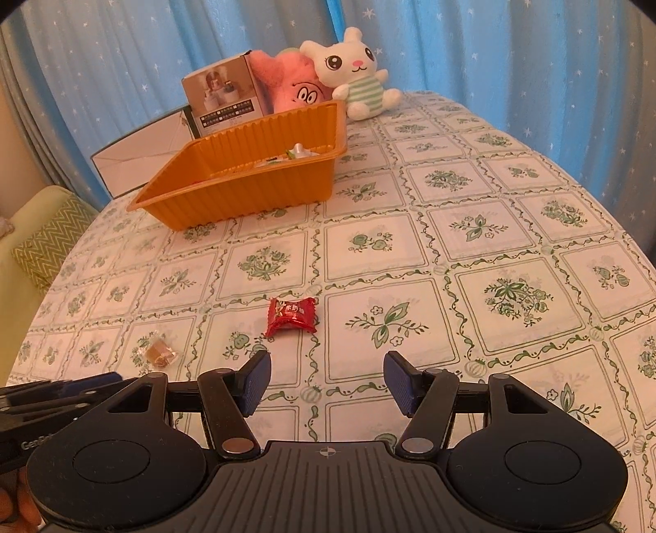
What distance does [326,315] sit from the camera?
22.5 centimetres

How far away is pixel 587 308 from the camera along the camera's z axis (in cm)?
16.6

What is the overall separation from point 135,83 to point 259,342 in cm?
104.7

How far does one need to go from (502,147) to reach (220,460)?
0.446 metres

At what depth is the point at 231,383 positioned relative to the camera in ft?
0.301

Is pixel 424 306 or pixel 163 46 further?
pixel 163 46

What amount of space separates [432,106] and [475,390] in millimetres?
591

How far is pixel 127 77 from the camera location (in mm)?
697

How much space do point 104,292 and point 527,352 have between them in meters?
0.449

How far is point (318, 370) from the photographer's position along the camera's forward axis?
0.195m

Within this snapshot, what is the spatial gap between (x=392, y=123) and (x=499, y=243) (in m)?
0.340

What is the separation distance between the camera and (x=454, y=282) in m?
0.217

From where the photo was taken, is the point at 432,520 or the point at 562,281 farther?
the point at 562,281

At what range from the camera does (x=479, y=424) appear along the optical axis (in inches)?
5.45

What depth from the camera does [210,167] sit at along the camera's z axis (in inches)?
18.30

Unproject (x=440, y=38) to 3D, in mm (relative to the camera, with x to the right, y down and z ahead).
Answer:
(282, -608, 541)

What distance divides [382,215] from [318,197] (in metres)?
0.076

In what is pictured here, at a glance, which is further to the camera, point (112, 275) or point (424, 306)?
point (112, 275)

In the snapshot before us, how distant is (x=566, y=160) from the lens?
2.135 ft

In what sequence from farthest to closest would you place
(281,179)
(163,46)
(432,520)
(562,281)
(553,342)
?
(163,46), (281,179), (562,281), (553,342), (432,520)

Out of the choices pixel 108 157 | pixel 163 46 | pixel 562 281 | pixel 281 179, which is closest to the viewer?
pixel 562 281

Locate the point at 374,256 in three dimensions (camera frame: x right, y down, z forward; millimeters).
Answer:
(40, -23, 256)

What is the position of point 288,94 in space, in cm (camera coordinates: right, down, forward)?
(-7.3, -34.7, 48.5)
